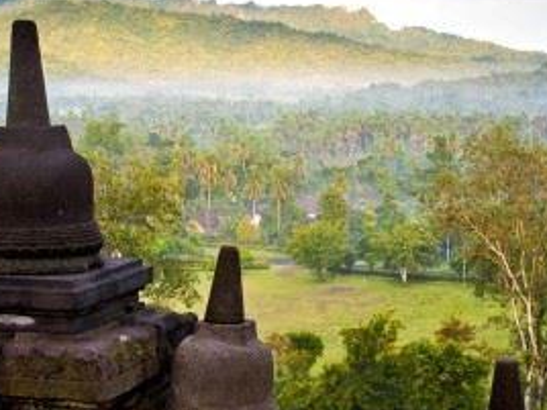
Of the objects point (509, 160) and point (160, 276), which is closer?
point (509, 160)

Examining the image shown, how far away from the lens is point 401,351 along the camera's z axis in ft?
97.7

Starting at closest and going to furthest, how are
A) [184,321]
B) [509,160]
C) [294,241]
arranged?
[184,321] < [509,160] < [294,241]

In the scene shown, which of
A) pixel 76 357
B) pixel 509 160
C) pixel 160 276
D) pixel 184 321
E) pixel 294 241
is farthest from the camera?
pixel 294 241

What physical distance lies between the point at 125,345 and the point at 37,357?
1.31 feet

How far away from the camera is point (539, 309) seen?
3105 centimetres

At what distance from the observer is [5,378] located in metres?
4.41

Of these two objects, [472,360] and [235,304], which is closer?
[235,304]

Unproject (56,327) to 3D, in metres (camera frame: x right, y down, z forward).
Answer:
(-0.96, 0.54, 4.56)

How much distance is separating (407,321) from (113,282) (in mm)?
51722

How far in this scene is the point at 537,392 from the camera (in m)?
29.6

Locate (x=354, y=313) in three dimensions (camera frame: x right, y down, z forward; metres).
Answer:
(4.61, 6.19, 58.83)

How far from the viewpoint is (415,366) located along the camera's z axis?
2875 centimetres

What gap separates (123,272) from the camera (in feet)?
16.5

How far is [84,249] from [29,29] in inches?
43.2

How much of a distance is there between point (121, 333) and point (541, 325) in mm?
28687

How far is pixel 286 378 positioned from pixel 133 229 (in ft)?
21.2

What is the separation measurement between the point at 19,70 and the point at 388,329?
87.5 feet

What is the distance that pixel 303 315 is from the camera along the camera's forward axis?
5883 centimetres

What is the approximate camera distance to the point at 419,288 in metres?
65.4

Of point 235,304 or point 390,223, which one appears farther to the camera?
point 390,223

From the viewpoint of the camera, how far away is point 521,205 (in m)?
28.2

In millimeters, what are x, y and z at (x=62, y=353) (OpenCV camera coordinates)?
(-896, 632, 4360)
